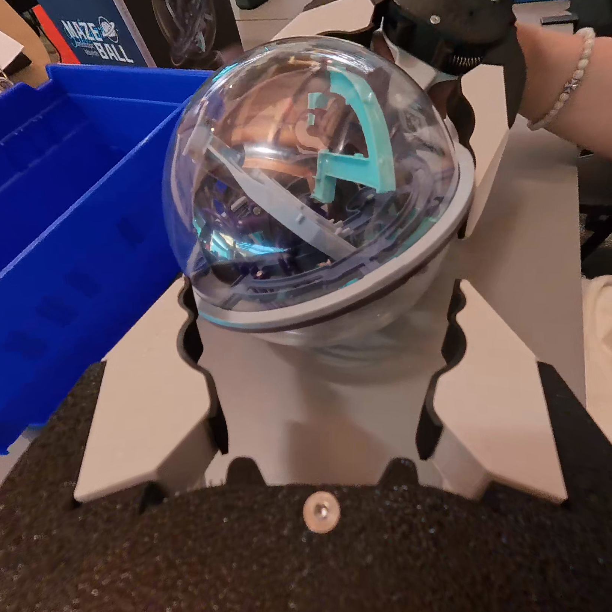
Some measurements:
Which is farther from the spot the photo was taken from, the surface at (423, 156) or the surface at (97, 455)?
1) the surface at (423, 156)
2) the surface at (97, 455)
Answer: 1)
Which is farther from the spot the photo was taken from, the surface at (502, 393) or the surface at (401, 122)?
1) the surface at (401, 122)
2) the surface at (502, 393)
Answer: 1)
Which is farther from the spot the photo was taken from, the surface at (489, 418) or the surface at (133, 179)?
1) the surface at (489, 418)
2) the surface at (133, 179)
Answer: 2)
